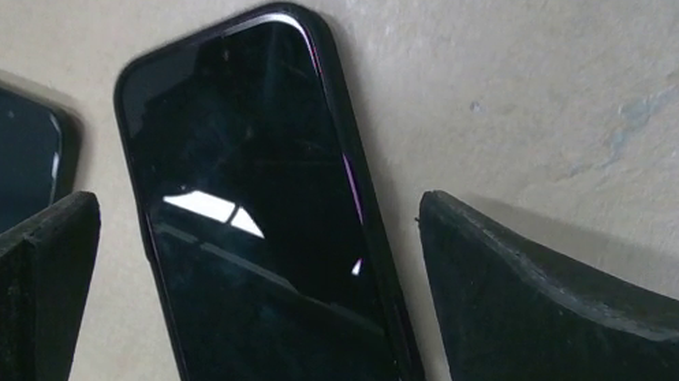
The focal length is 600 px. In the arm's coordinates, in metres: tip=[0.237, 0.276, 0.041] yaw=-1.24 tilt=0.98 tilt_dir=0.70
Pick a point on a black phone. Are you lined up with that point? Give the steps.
Black phone: pixel (2, 167)
Going straight down, the gripper lands at: (294, 195)
Offset right in the image ~ -0.120 m
Offset up in the image ~ 0.005 m
Image right, in the arm's axes = (cos(yaw), sin(yaw)) = (cos(-1.24), sin(-1.24)) = (0.325, -0.946)
Image up, in the arm's axes = (-sin(yaw), cos(yaw)) = (0.946, 0.325)
Move = offset right * image right + offset up * image up = -0.120 * (0.325, -0.946) + 0.005 * (0.946, 0.325) = (-0.034, 0.115) m
New position = tip + move = (0.237, 0.276) + (-0.034, 0.115) = (0.203, 0.391) m
Length of the move = sqrt((-0.034)**2 + 0.115**2) = 0.120 m
Lined up (within 0.02 m)? 0.120 >= 0.02, so no
